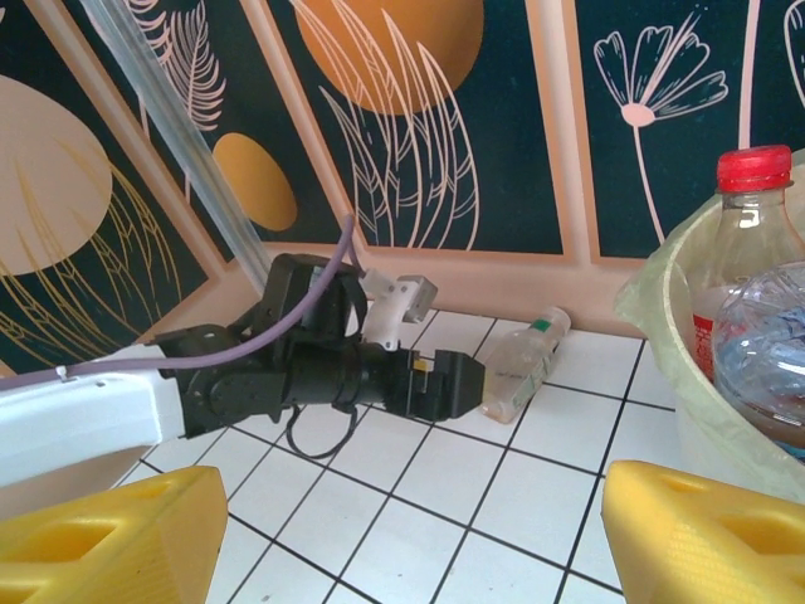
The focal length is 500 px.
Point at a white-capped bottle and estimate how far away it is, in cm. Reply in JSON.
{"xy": [518, 365], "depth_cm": 60.9}
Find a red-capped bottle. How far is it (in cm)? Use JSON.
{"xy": [759, 239], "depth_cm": 24.2}
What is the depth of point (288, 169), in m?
0.754
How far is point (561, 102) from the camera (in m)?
0.486
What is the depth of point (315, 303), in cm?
37.5
